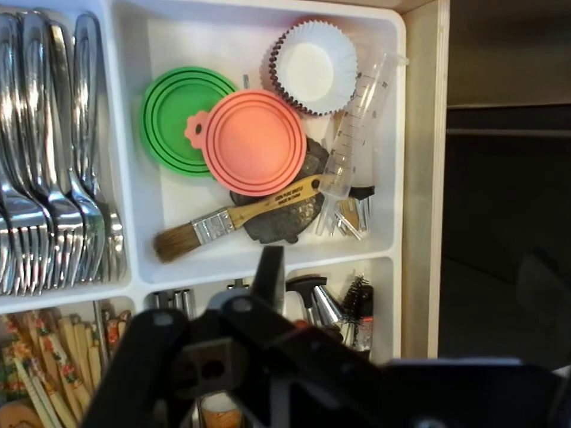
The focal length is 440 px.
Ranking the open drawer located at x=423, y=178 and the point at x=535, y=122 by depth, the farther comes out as the point at x=535, y=122.
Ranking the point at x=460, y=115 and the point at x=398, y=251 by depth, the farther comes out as the point at x=460, y=115.
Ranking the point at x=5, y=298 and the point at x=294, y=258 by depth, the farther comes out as the point at x=294, y=258.
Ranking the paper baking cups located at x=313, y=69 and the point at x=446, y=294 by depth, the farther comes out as the point at x=446, y=294.
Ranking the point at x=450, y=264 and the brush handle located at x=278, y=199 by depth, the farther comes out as the point at x=450, y=264.
